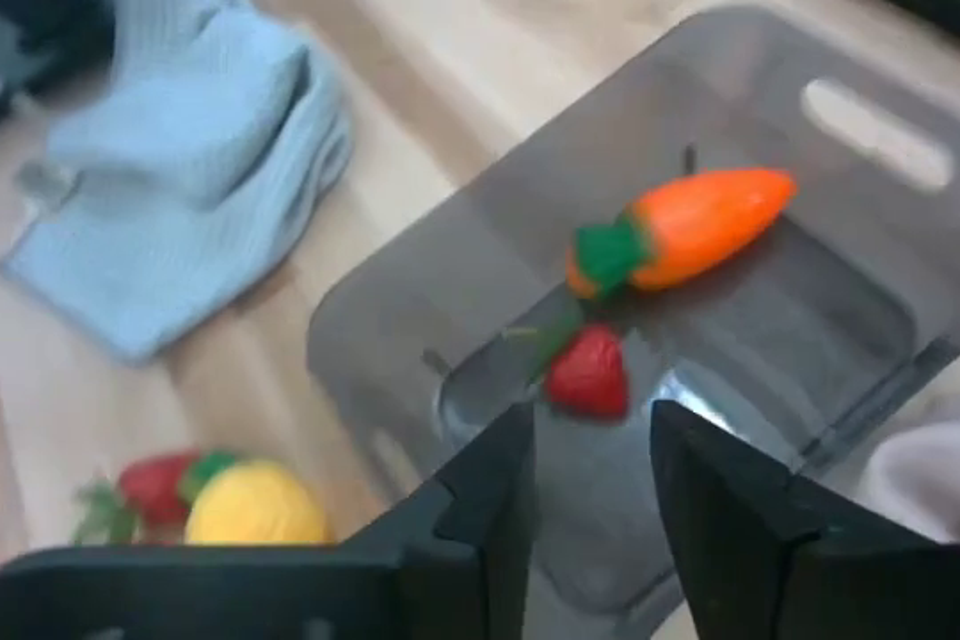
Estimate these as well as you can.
Cropping away the half of the image with the orange carrot, which half would be kept, right or left? Format: JSON
Answer:
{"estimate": "left"}
With y pointing up, when moving the mouse from the red strawberry at x=585, y=376 to the orange carrot, is the vertical offset negative or positive? Format: JSON
Answer:
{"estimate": "positive"}
If you ran np.fliplr on the photo, which side would the orange carrot appear on, right or left? Format: JSON
Answer:
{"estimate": "left"}
